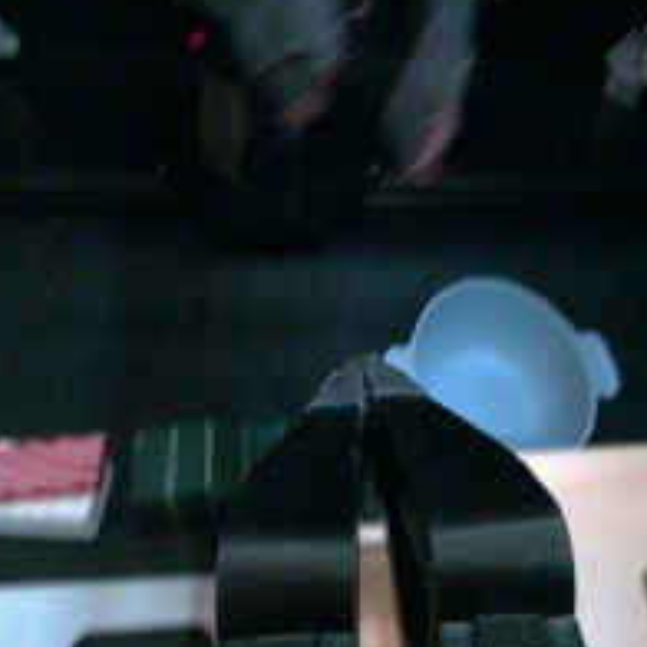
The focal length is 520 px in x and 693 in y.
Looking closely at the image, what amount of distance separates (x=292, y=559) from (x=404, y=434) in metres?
0.04

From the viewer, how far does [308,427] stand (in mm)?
103

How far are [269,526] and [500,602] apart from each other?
3.3 centimetres

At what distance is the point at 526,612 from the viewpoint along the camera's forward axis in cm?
7.0

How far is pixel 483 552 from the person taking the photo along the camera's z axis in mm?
70

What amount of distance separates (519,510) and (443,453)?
18mm

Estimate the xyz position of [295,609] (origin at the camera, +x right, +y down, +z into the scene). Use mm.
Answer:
(-4, 29, 70)

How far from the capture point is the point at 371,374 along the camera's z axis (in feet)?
0.42

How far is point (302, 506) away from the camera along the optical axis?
0.08 m

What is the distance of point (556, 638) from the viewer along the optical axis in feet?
0.23

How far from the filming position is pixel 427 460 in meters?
0.09

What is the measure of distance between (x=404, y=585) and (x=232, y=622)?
48 mm

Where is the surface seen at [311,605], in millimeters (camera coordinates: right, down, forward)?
(-2, 29, 70)

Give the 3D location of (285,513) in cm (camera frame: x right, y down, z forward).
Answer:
(-0.6, 2.1, 7.7)

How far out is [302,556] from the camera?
7.1 centimetres

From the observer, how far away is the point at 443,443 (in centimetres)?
9.3
